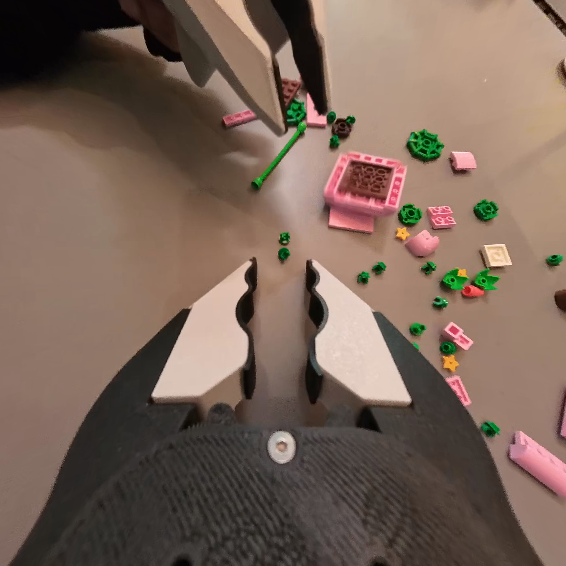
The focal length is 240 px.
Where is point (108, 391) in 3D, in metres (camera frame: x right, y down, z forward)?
(-0.047, 0.029, 0.064)

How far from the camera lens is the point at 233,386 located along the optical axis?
0.069 m

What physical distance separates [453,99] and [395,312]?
0.694 ft

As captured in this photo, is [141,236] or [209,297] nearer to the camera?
[209,297]

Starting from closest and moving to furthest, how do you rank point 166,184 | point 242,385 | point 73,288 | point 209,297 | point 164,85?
point 242,385 → point 209,297 → point 73,288 → point 166,184 → point 164,85

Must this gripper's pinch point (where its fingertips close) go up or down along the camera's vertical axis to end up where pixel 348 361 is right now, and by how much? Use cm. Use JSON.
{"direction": "down", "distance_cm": 3.9}

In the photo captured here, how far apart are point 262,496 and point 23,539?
0.158m

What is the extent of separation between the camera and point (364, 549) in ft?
0.124

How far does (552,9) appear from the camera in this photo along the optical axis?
0.881ft

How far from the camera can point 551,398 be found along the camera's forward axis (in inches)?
5.83

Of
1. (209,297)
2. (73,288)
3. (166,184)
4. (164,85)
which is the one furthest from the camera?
(164,85)

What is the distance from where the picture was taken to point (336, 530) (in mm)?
40

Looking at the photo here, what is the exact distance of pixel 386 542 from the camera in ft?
0.126

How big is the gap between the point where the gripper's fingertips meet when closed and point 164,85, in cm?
18.1

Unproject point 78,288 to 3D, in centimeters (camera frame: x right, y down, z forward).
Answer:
(-12.4, 0.3, 14.4)

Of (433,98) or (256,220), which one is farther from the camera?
(433,98)

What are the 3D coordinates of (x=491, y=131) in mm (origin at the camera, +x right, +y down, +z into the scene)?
(182, -132, 208)

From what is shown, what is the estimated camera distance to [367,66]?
0.718 ft

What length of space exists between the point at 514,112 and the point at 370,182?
18.5 centimetres

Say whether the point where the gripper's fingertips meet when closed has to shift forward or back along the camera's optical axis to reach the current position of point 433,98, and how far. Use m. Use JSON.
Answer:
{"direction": "forward", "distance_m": 0.061}

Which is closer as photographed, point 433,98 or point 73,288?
point 73,288

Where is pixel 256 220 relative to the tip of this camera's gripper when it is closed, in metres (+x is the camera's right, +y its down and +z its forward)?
(-0.019, -0.029, 0.014)

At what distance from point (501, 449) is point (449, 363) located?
5.4 cm

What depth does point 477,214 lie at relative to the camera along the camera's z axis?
181 mm

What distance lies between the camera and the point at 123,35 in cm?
20.8

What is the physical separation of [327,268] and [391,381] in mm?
101

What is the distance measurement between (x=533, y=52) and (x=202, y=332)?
0.414 m
